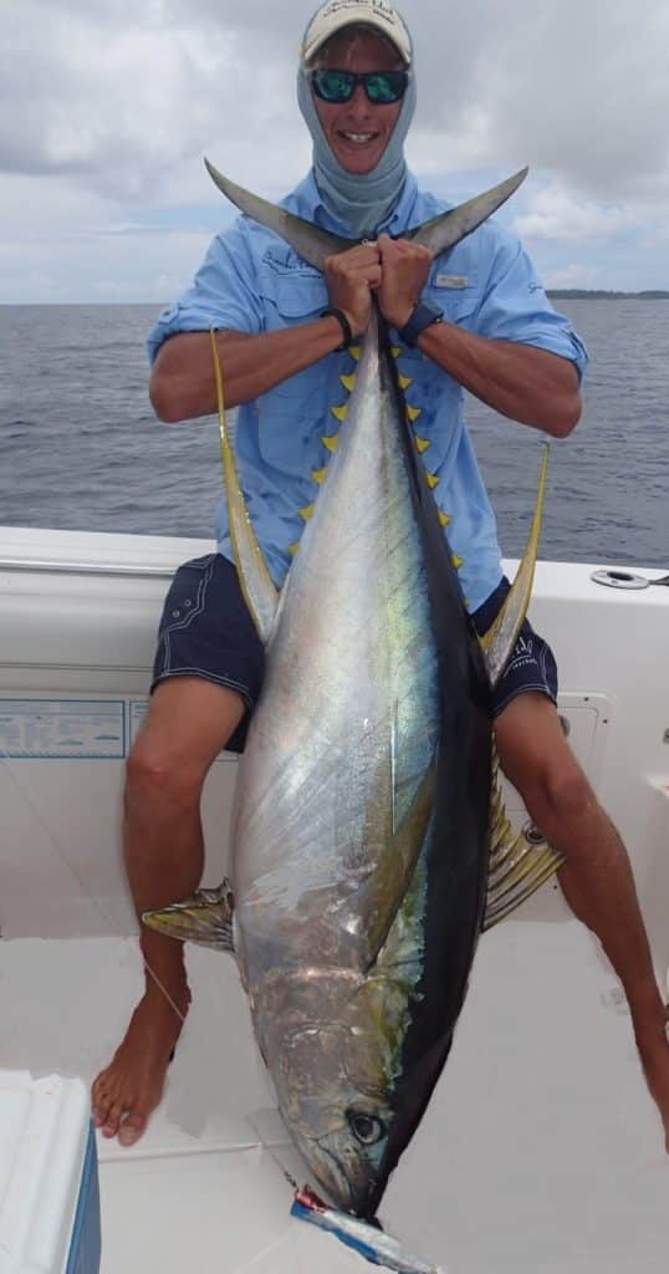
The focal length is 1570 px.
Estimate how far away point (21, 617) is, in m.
2.343
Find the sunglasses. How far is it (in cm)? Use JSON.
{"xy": [350, 81], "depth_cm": 212.2}
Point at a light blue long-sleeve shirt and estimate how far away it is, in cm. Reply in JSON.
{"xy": [309, 395], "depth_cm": 230.9}
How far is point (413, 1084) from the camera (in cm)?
176.5
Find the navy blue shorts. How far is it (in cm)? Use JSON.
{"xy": [240, 652], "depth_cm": 215.8}
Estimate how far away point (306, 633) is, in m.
1.836
